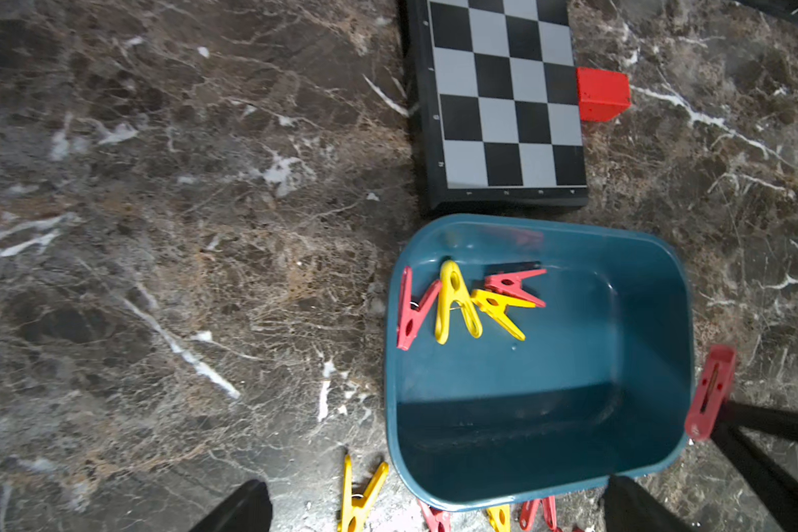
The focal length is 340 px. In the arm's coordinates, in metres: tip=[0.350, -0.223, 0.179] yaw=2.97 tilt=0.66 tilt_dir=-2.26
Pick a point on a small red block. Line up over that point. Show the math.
Small red block: at (601, 96)
Where the gripper would land: (351, 393)
Error right in the picture ≈ 0.204 m
Error up in the picture ≈ 0.233 m
Picture right, in the arm's axes = (cos(yaw), sin(yaw)) = (cos(2.97), sin(2.97)) = (-0.985, 0.171)
Picture up, in the arm's axes = (-sin(yaw), cos(yaw)) = (-0.171, -0.985)
Move = error right * picture right + error up * picture up = 0.204 * (-0.985, 0.171) + 0.233 * (-0.171, -0.985) = (-0.241, -0.195) m
New position = tip + move = (0.350, -0.223) + (-0.241, -0.195) = (0.109, -0.418) m
Distance to move = sqrt((-0.241)^2 + (-0.195)^2) = 0.310 m
Lined up to begin with (within 0.02 m)? 0.310 >= 0.02, so no
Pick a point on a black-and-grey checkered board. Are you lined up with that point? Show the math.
Black-and-grey checkered board: at (502, 96)
Where the gripper would land: (351, 393)
Error right in the picture ≈ 0.105 m
Error up in the picture ≈ 0.211 m
Picture right, in the arm's axes = (cos(yaw), sin(yaw)) = (cos(2.97), sin(2.97)) = (-0.985, 0.171)
Picture up, in the arm's axes = (-sin(yaw), cos(yaw)) = (-0.171, -0.985)
Move = error right * picture right + error up * picture up = 0.105 * (-0.985, 0.171) + 0.211 * (-0.171, -0.985) = (-0.140, -0.190) m
New position = tip + move = (0.350, -0.223) + (-0.140, -0.190) = (0.210, -0.413) m
Distance to move = sqrt((-0.140)^2 + (-0.190)^2) = 0.236 m
Lined up (within 0.02 m)? 0.236 >= 0.02, so no
